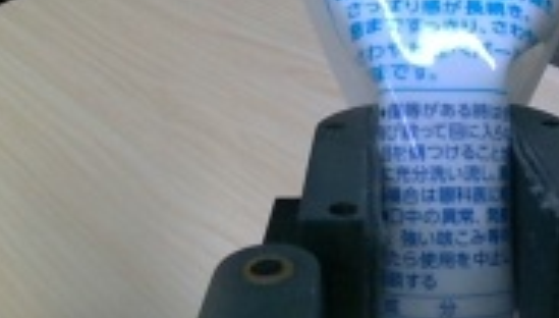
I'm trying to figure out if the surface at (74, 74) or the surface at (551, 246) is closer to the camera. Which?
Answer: The surface at (551, 246).
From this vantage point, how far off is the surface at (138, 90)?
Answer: Roughly 44.2 centimetres.
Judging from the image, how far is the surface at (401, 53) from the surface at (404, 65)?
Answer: Roughly 0.2 centimetres.
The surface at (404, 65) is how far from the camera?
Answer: Roughly 9.5 centimetres.
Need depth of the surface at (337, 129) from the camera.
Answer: Roughly 9.6 centimetres.
